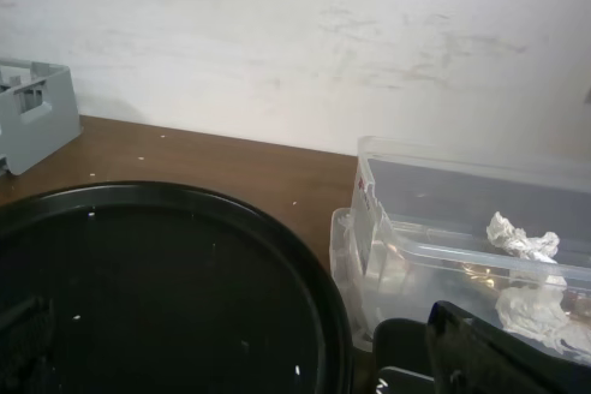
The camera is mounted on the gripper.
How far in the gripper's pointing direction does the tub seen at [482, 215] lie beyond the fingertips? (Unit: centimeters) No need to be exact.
30 centimeters
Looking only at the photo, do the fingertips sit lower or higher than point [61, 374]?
higher
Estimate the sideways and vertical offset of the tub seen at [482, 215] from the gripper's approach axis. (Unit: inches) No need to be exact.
right by 10 inches, then down by 6 inches
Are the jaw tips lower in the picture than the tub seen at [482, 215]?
yes
